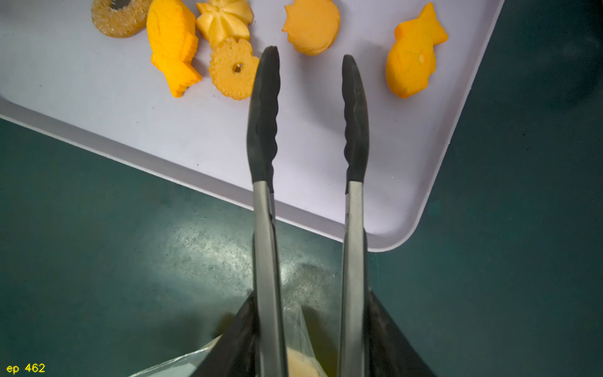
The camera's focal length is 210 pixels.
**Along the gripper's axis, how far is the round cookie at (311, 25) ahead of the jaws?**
The forward offset of the round cookie at (311, 25) from the gripper's fingertips along the tool axis is 0.129 m.

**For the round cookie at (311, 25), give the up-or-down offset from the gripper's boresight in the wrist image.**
The up/down offset of the round cookie at (311, 25) from the tool axis, in the gripper's own frame, is 0.116 m up.

